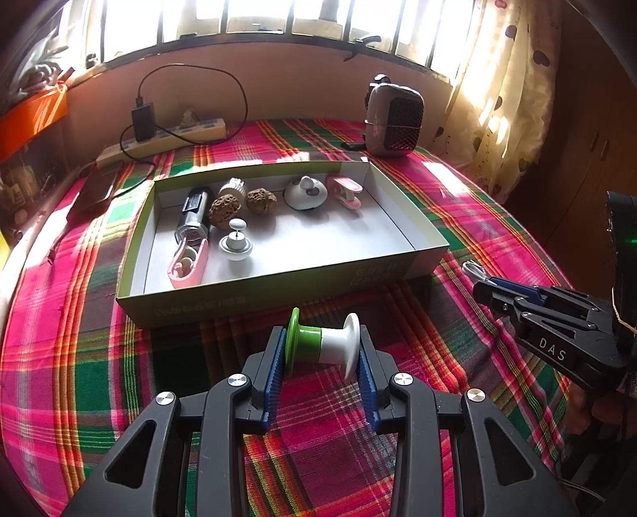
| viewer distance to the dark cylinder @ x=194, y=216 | 18 centimeters |
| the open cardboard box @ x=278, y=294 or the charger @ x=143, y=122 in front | The open cardboard box |
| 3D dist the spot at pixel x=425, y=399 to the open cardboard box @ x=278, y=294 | 11 centimeters |
